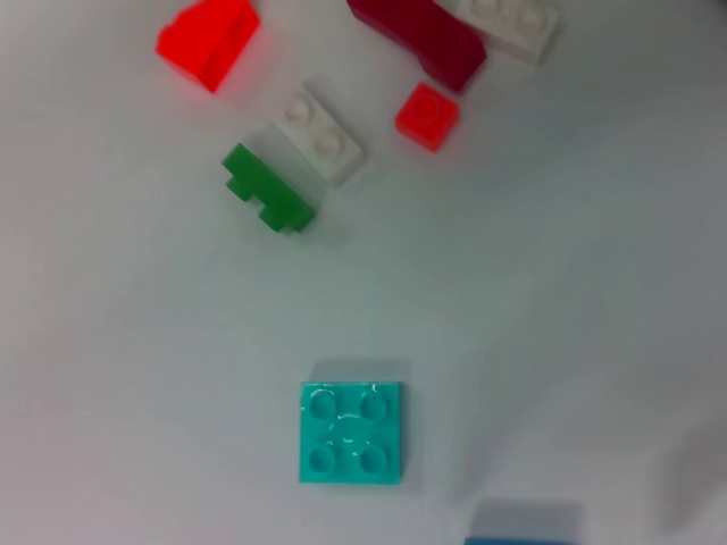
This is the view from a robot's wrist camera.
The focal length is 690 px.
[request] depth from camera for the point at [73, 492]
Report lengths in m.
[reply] 0.233 m
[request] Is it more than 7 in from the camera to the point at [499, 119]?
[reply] yes
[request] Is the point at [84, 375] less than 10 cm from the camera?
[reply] no
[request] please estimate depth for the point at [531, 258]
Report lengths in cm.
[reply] 22.4 cm
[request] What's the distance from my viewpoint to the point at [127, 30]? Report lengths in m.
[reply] 0.256 m
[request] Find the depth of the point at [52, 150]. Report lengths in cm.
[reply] 25.3 cm
